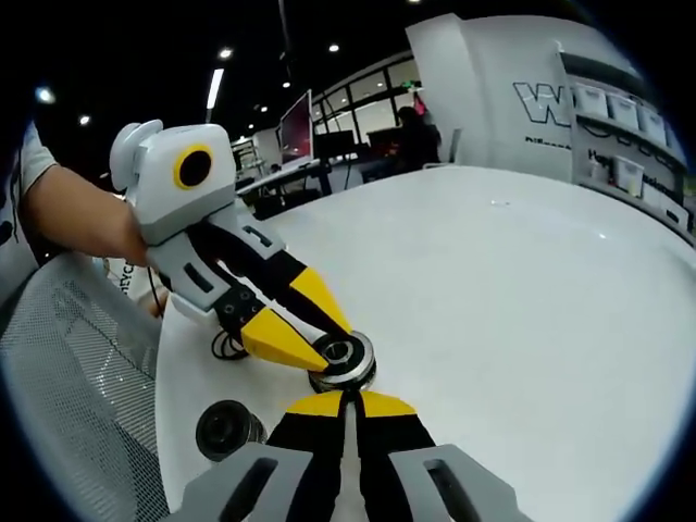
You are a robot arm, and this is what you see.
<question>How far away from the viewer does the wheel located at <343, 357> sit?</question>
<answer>0.125 m</answer>
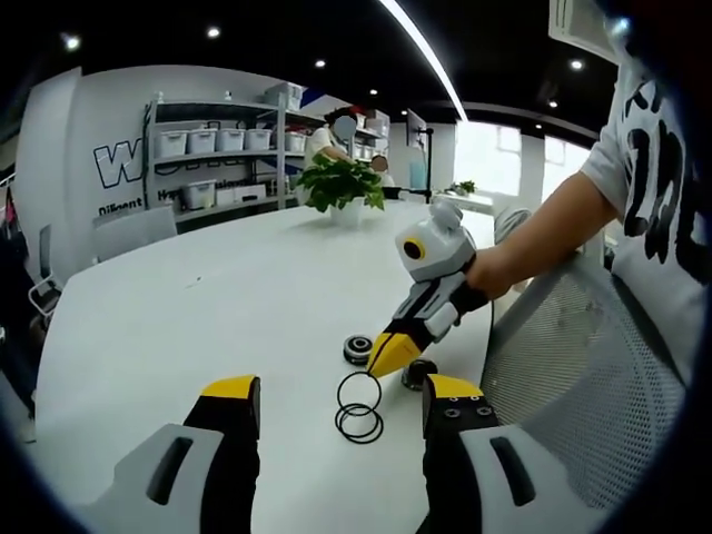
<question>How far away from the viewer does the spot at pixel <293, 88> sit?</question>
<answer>2.136 m</answer>
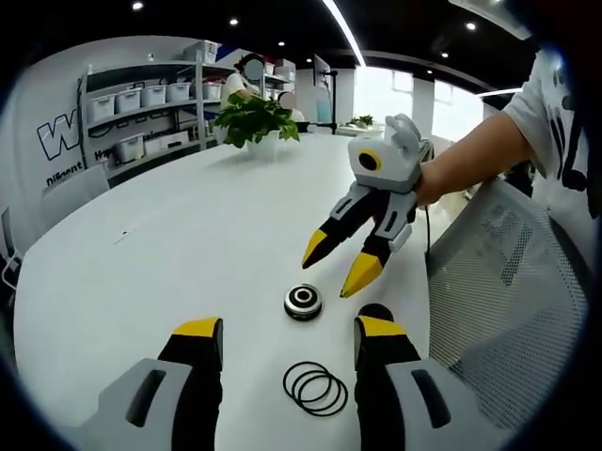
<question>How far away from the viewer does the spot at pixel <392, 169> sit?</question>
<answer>0.181 m</answer>
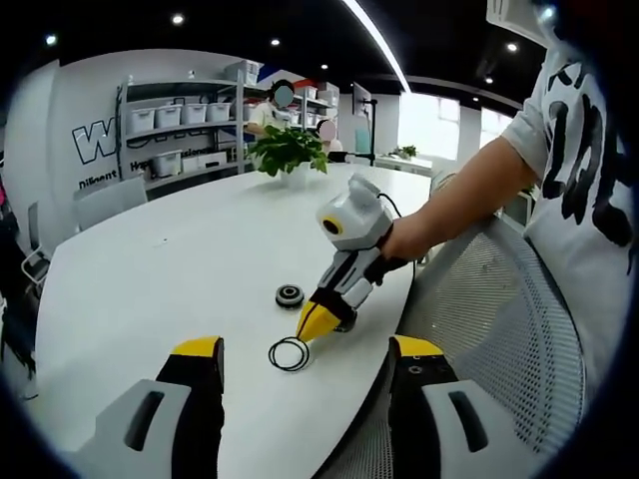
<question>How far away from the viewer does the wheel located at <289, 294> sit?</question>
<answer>0.307 m</answer>
